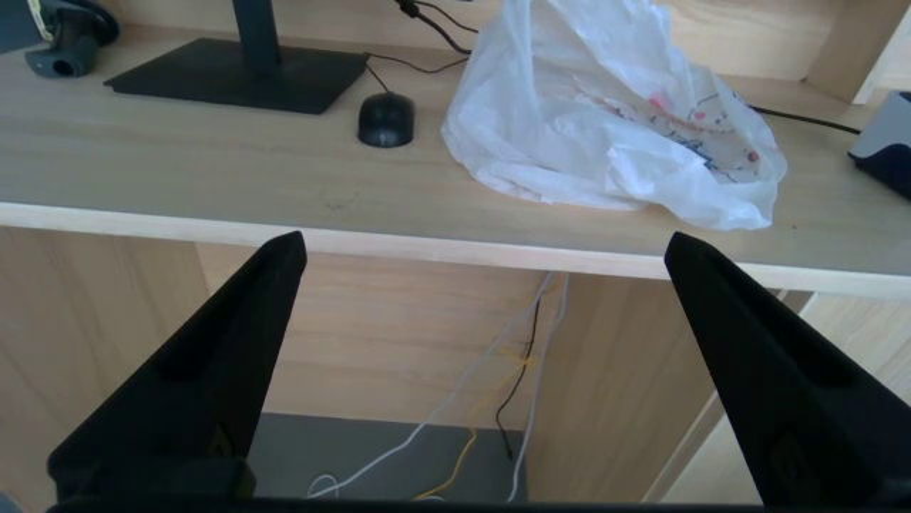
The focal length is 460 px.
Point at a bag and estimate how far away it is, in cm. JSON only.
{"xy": [592, 123], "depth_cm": 30.4}
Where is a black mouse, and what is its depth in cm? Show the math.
Pixel: (387, 109)
Opposite edges: (359, 118), (413, 122)
Size in the image = sqrt((413 - 359)^2 + (122 - 118)^2) = 54 px
Physical size ≈ 4.8 cm
Depth = focal length * physical size / size in the image = 460 * 4.8 / 54 = 40.9 cm
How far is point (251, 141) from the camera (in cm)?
39.8
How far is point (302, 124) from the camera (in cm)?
43.7
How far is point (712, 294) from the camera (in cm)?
10.7
